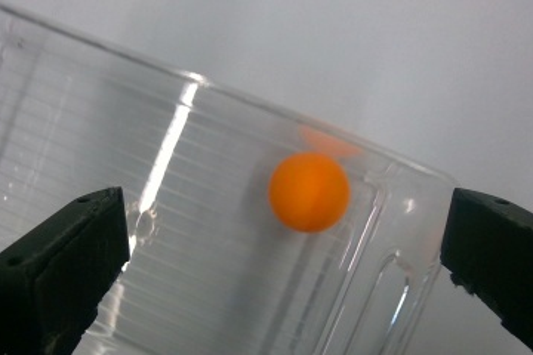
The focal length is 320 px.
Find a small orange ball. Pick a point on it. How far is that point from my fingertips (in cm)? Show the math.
Where the fingertips would meet: at (283, 198), depth ≈ 11.4 cm
Small orange ball: at (310, 185), depth ≈ 14.9 cm
Forward = object depth - fingertip depth = 14.9 - 11.4 = 3.5 cm
Right of the fingertips ≈ 1.5 cm
Down from the fingertips ≈ -0.4 cm
Distance = sqrt(forward^2 + right^2 + down^2) = sqrt(3.5^2 + 1.5^2 + (-0.4)^2) = 3.8 cm
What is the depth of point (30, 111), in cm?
20.7
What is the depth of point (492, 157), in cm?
18.3
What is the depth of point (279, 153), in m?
0.193
